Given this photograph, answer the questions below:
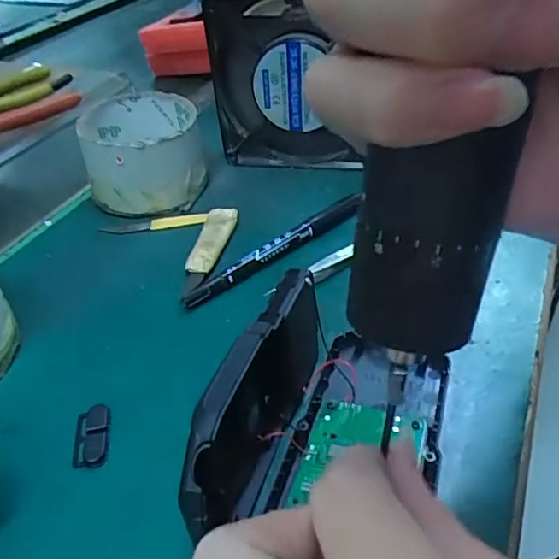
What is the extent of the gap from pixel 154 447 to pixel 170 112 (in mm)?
253

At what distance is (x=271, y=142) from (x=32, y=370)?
23.4cm

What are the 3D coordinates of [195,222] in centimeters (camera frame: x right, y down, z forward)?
(-5.6, -3.8, 35.8)

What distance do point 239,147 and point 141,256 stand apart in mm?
123

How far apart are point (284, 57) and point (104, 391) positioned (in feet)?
0.770

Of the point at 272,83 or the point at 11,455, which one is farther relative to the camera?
the point at 272,83

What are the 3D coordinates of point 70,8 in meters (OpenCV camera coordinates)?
(-0.333, -0.432, 0.864)

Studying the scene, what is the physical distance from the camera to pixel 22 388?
0.860ft

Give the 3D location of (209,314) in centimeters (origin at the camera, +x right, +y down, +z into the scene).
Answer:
(-3.8, 1.9, 29.2)

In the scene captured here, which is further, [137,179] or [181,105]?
[181,105]

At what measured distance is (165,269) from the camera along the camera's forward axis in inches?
12.59

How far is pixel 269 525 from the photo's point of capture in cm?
12.9

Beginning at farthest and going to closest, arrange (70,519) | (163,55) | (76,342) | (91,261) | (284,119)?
(163,55), (284,119), (91,261), (76,342), (70,519)

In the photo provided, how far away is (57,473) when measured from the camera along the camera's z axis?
0.223m

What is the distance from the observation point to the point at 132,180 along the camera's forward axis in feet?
1.146

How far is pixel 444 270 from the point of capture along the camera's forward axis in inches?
4.88

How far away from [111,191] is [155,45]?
0.288 m

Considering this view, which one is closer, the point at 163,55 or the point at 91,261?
the point at 91,261

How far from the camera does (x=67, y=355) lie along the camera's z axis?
0.276m

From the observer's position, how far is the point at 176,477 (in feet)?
0.728

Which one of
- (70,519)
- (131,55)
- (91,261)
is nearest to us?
(70,519)

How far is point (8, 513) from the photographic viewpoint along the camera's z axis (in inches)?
8.33

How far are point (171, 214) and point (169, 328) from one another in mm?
110
